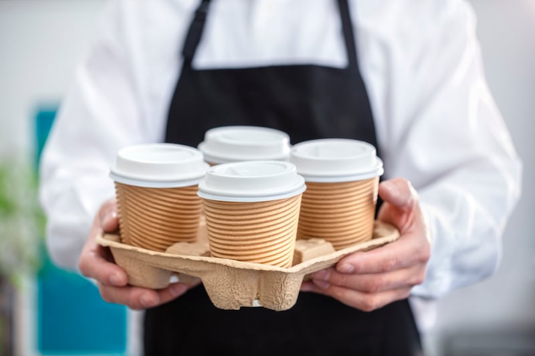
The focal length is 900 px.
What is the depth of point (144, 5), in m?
1.145
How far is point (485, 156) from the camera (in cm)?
103.7
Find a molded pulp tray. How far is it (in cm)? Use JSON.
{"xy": [233, 272], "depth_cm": 77.8}
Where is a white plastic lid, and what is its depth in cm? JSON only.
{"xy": [252, 181], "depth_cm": 75.8}
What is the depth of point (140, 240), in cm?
84.4
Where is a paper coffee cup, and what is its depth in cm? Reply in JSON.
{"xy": [338, 190], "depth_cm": 83.9}
